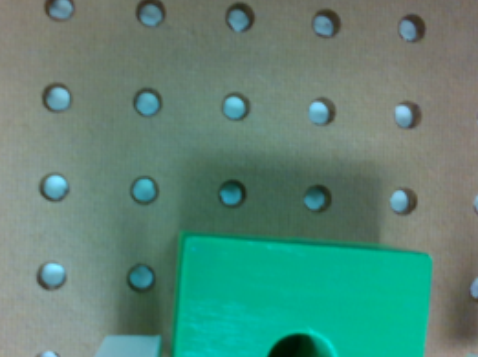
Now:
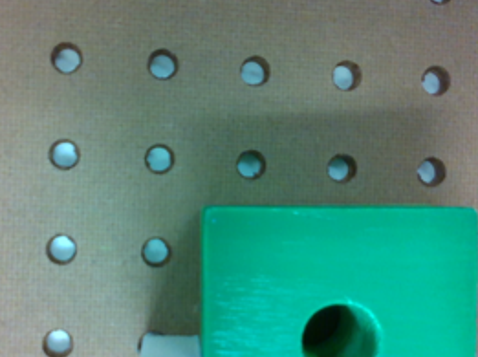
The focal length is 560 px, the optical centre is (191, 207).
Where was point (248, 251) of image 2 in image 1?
on the gripper
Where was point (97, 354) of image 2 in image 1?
out of view
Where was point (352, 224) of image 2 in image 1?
on the gripper
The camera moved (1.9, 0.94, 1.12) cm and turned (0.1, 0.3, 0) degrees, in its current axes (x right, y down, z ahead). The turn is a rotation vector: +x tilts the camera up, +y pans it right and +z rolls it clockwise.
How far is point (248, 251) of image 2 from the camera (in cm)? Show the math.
Same point in image 1: it moves with the camera, so can't triangulate
Depth ≈ 4.0 cm
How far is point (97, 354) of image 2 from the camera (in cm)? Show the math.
Same point in image 1: out of view, so can't triangulate
Depth ≈ 15.0 cm
